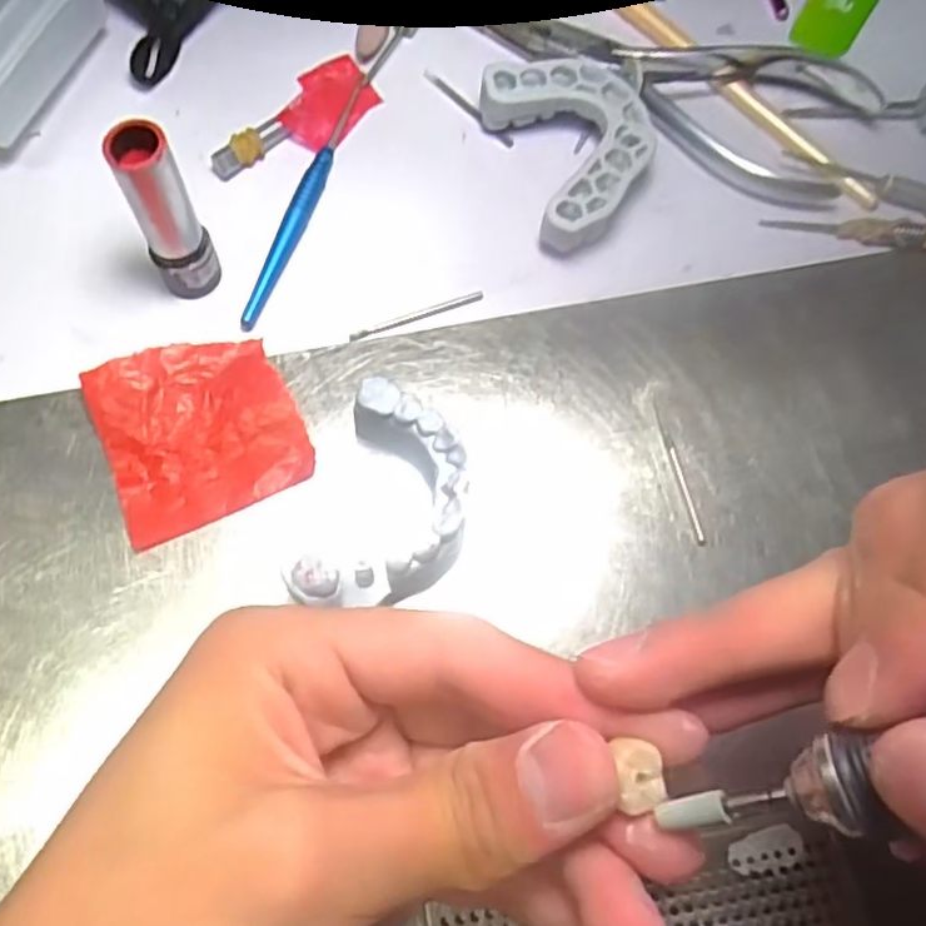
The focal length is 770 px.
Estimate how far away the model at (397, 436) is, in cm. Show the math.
Edges: (399, 385), (307, 605)
True size ≈ 6.4 cm
Size in pixels = √((399 - 307)² + (605 - 385)²) = 238 px
Depth = focal length × true size / size in pixels = 770 × 6.4 / 238 = 20.7 cm
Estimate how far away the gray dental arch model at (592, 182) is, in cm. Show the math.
Edges: (502, 61), (592, 244)
True size ≈ 6.7 cm
Size in pixels = √((592 - 502)² + (244 - 61)²) = 204 px
Depth = focal length × true size / size in pixels = 770 × 6.7 / 204 = 25.3 cm
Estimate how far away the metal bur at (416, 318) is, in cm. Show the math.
Edges: (348, 338), (483, 294)
True size ≈ 4.4 cm
Size in pixels = √((483 - 348)² + (338 - 294)²) = 142 px
Depth = focal length × true size / size in pixels = 770 × 4.4 / 142 = 23.9 cm
